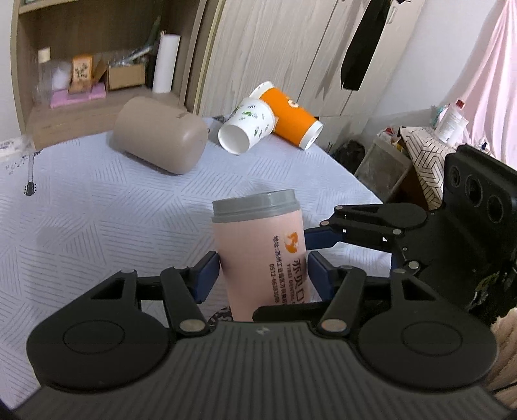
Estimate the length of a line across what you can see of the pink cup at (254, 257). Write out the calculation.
Physical size ~ 5.2 cm
Opposite edges: (220, 263), (305, 249)
Size in pixels = sqrt((305 - 220)**2 + (263 - 249)**2) = 86 px
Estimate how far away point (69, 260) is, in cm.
16.4
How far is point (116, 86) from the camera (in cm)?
55.0
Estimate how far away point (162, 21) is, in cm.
59.1
